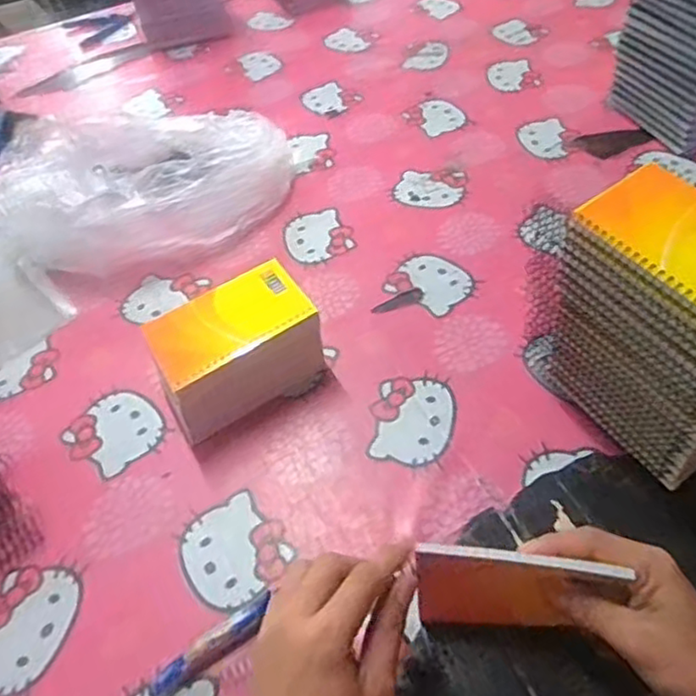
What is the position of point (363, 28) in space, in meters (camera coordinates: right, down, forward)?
(0.024, -0.519, 1.006)

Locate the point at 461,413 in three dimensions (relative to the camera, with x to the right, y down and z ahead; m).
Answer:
(0.098, 0.051, 0.586)

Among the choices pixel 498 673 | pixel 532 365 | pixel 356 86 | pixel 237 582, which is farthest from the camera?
pixel 356 86

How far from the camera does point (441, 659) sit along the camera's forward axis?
0.483m

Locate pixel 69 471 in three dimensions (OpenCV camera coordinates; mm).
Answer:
(-232, 97, 599)

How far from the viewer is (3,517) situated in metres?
0.581

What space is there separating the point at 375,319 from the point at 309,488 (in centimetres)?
17.6

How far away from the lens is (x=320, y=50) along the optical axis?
981 millimetres

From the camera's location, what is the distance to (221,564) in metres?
0.538

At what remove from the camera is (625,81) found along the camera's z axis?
2.488 ft

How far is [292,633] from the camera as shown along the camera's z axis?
1.316ft

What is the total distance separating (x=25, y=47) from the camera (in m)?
1.088

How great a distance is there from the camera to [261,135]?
74.6cm

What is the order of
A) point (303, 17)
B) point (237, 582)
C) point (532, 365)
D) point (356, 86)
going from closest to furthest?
point (237, 582), point (532, 365), point (356, 86), point (303, 17)

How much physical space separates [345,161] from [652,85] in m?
0.379

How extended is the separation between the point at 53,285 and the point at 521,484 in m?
0.519

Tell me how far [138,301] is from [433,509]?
1.213ft

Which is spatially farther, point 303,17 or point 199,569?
point 303,17

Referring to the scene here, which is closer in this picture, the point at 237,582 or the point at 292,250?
the point at 237,582

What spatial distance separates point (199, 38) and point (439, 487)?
0.817m

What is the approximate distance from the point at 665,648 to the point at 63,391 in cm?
52.4

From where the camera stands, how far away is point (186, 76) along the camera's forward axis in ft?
3.194

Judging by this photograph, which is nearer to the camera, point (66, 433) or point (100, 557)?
point (100, 557)
